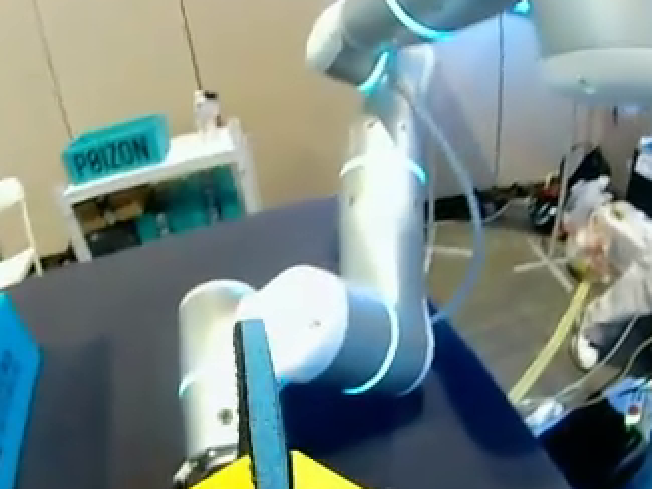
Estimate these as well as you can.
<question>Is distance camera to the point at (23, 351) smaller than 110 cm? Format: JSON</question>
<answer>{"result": true}</answer>
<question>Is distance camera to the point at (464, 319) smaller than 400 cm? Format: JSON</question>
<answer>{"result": true}</answer>
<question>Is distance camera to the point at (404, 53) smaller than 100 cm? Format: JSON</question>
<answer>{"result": true}</answer>
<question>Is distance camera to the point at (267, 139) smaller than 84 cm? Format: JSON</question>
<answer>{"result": false}</answer>
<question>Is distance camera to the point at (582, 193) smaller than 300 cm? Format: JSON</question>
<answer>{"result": true}</answer>
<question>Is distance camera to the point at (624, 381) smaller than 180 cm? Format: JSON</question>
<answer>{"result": true}</answer>
